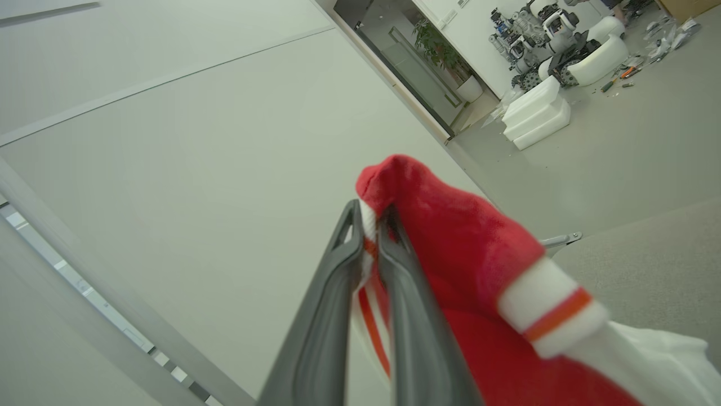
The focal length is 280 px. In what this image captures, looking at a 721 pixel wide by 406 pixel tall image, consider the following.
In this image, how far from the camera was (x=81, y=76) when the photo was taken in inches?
20.25

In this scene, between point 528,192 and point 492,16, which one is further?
point 492,16

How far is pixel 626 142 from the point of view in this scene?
128.8cm

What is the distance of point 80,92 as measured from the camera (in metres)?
0.50

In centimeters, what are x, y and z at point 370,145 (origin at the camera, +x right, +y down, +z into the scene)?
(3.2, -15.2, 86.4)

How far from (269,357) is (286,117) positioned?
561mm

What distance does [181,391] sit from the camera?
16.33 inches

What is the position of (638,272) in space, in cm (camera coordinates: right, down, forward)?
(45.7, 12.8, 43.2)

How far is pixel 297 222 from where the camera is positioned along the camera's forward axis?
63.2 cm

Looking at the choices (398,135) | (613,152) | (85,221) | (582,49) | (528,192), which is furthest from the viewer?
(582,49)

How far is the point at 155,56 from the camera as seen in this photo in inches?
23.87

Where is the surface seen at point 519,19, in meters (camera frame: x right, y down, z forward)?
(1.685, -1.858, 2.851)

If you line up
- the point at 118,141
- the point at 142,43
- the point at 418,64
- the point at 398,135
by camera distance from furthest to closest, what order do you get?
the point at 418,64 > the point at 398,135 > the point at 142,43 > the point at 118,141

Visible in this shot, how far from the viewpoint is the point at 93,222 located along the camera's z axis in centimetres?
44.2

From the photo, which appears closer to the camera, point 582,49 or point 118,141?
point 118,141

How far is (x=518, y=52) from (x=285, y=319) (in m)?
3.63

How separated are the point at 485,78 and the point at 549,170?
2.32m

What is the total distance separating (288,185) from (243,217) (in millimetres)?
130

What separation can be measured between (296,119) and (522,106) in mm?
1859

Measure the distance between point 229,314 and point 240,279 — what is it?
2.49 inches

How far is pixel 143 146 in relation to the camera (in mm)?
523

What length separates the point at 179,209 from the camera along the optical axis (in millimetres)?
515

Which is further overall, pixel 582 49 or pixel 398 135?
pixel 582 49
